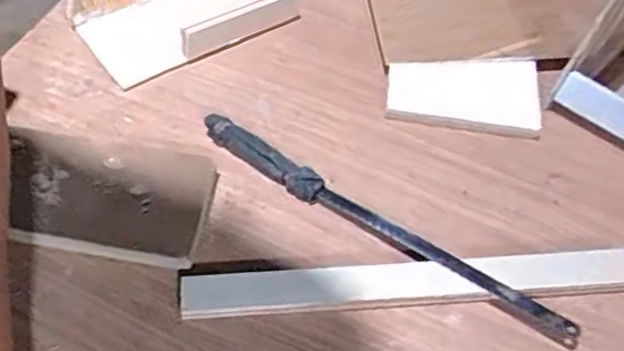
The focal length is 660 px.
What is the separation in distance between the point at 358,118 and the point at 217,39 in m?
0.144

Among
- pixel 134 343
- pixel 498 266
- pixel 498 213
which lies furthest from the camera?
pixel 498 213

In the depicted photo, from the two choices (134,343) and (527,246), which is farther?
(527,246)

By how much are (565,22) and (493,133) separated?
0.540ft

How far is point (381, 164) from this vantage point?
54.3 centimetres

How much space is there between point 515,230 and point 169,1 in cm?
36.0

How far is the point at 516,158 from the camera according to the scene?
1.864 ft

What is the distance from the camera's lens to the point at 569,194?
54.7 cm

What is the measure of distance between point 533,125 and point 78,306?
0.386 m

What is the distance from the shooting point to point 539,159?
1.853ft

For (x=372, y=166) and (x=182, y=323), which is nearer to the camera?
(x=182, y=323)

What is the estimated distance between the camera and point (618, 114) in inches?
22.18

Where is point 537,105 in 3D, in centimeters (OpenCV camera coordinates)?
(17.7, -5.4, 57.6)

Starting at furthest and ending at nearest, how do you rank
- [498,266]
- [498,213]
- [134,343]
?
1. [498,213]
2. [498,266]
3. [134,343]

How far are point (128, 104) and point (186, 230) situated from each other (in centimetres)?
14.5

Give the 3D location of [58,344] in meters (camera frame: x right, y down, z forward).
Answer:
(-0.168, 0.112, 0.409)

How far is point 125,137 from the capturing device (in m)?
0.525

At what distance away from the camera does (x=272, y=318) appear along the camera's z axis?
0.442 m

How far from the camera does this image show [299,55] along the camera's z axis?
2.065ft

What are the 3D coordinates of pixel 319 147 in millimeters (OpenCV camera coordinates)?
(4, -21, 546)

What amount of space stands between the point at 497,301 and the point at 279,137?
20.9cm

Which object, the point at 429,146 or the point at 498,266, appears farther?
the point at 429,146

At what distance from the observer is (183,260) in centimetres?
45.9
